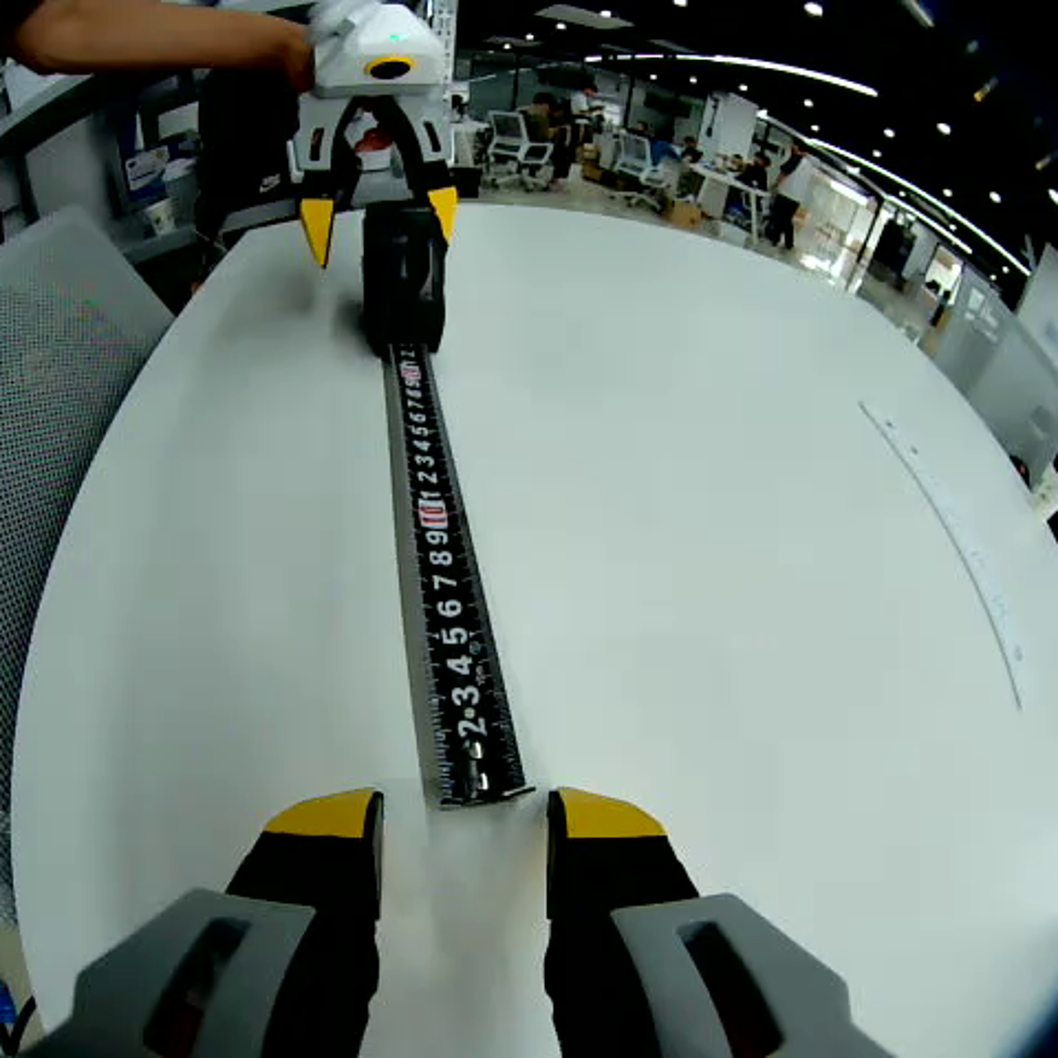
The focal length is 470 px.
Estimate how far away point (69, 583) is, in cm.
15.4
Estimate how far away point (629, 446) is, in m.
0.216
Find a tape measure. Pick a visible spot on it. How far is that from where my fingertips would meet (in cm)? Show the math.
Where the fingertips would meet: pixel (481, 773), depth ≈ 12.5 cm
Tape measure: pixel (444, 600), depth ≈ 15.2 cm
Ahead = object depth − fingertip depth = 15.2 − 12.5 = 2.7 cm
Right of the fingertips ≈ -1.2 cm
Down from the fingertips ≈ -4.9 cm
Distance = √(ahead² + right² + down²) = √(2.7² + (-1.2)² + (-4.9)²) = 5.7 cm
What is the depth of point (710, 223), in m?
2.933
